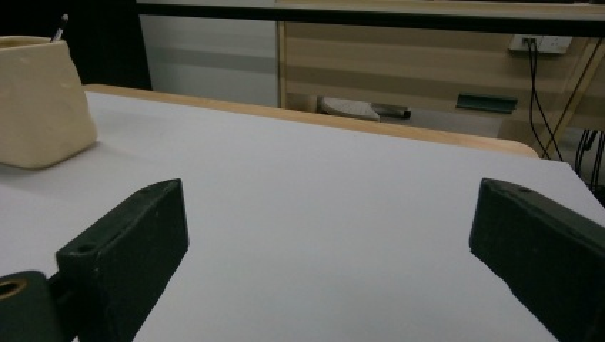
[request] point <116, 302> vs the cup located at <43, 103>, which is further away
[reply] The cup located at <43, 103>
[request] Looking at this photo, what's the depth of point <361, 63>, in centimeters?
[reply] Approximately 135.4 cm
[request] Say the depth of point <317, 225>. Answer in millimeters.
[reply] Approximately 235 mm
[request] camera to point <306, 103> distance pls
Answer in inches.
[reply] Approximately 72.5 in
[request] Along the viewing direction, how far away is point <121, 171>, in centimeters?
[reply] Approximately 30.0 cm
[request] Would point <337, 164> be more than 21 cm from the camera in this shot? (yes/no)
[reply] Yes
